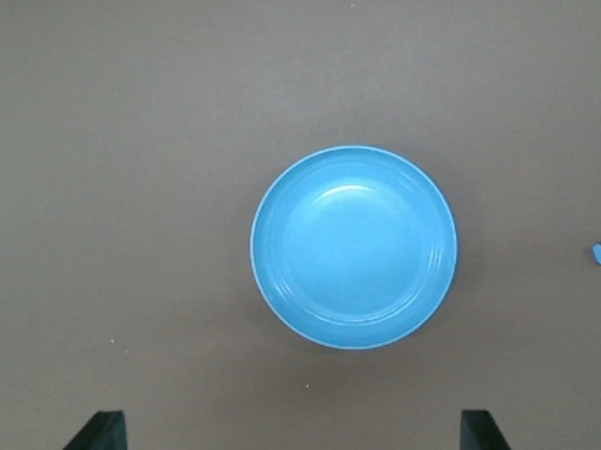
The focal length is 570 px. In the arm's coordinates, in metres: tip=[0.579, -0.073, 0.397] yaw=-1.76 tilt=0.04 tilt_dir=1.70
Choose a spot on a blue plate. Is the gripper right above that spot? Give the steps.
Blue plate: pixel (353, 233)
Going straight down, the gripper lands at: (336, 232)
Gap right in the picture ≈ 0.016 m
Gap up in the picture ≈ -0.001 m
Picture right, in the arm's axes = (cos(yaw), sin(yaw)) = (cos(-1.76), sin(-1.76)) = (-0.188, -0.982)
Picture up, in the arm's axes = (-sin(yaw), cos(yaw)) = (0.982, -0.188)
Move = gap right × picture right + gap up × picture up = 0.016 × (-0.188, -0.982) + (-0.001) × (0.982, -0.188) = (-0.004, -0.016) m
Target = tip + move = (0.579, -0.073) + (-0.004, -0.016) = (0.575, -0.089) m
Length of the move = √((-0.004)² + (-0.016)²) = 0.016 m
Lined up (within 0.02 m)? 0.016 < 0.02, so yes
